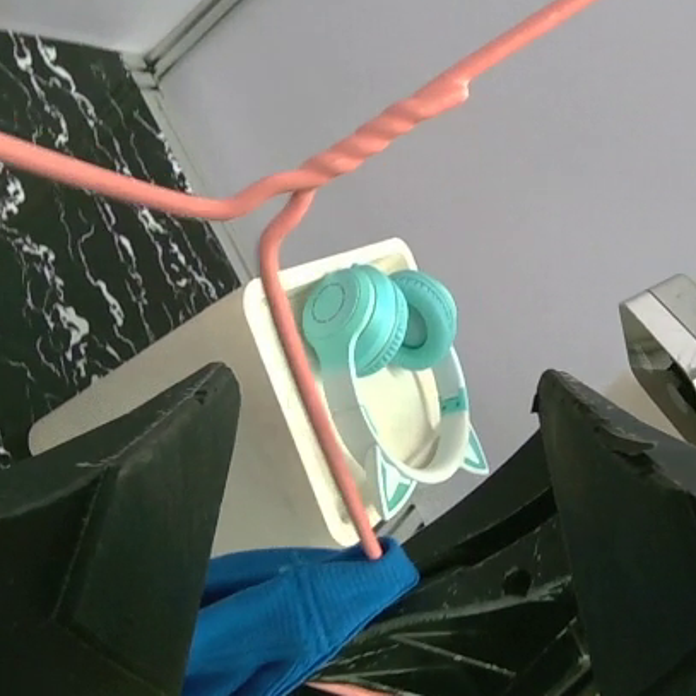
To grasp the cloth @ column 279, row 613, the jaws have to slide left.
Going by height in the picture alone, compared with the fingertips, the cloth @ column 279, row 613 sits lower.
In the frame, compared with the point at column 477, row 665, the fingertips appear higher.
